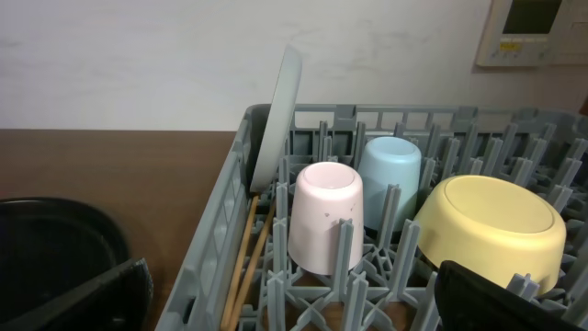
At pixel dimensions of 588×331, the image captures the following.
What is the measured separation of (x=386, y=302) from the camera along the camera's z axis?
0.26 metres

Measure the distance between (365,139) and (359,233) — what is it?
0.711ft

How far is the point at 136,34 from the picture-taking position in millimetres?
543

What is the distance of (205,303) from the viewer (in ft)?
0.66

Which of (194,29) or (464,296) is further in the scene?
(194,29)

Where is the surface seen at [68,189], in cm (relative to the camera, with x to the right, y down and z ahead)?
(-33.2, 3.8, 44.0)

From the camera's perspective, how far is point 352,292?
0.18 m

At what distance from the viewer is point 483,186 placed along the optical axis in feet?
0.90

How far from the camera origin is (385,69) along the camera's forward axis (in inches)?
22.22

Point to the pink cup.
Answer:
[323,216]

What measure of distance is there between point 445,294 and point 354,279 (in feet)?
0.33

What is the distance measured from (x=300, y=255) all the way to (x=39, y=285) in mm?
259

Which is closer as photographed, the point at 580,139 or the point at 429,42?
the point at 580,139

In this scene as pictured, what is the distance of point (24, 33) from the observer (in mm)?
545

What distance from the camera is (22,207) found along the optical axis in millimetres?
378

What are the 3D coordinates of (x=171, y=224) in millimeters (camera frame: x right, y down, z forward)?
(-150, 75, 371)

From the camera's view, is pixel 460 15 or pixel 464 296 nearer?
pixel 464 296

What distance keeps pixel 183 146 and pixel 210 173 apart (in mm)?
124
